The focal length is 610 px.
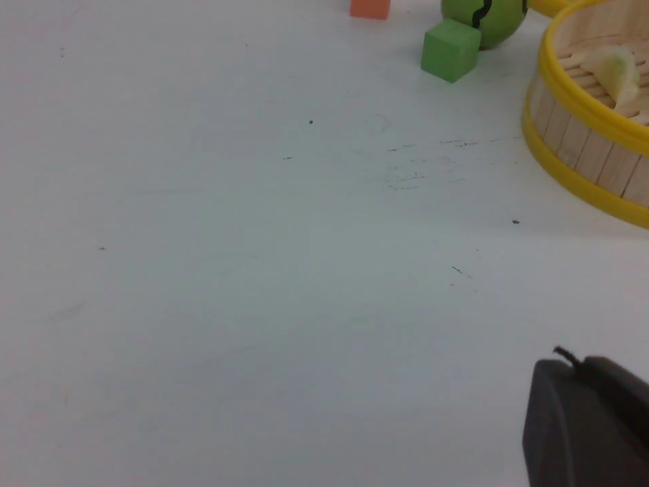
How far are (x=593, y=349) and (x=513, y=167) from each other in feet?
0.512

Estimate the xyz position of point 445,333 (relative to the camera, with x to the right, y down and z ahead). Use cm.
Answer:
(6.8, 5.1, 34.0)

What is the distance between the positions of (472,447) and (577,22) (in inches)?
13.82

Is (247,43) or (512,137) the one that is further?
(247,43)

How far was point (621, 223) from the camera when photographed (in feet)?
1.314

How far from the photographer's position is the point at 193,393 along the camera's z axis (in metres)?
0.315

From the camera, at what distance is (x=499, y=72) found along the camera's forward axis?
53.0 cm

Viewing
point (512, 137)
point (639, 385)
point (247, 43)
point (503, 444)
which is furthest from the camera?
point (247, 43)

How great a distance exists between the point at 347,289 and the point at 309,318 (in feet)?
0.099

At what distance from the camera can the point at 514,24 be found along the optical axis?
20.55 inches

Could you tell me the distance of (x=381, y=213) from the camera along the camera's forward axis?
1.338 feet

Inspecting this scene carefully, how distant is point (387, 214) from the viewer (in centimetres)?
40.7

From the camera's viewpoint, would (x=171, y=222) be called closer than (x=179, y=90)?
Yes

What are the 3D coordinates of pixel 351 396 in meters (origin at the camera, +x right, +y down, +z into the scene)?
(0.014, 0.079, 0.314)

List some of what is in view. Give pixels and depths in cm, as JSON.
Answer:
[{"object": "steamer", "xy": [636, 209], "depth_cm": 39.3}]

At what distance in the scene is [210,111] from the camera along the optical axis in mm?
490

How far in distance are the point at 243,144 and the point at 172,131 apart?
2.29 inches

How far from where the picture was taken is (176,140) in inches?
18.26
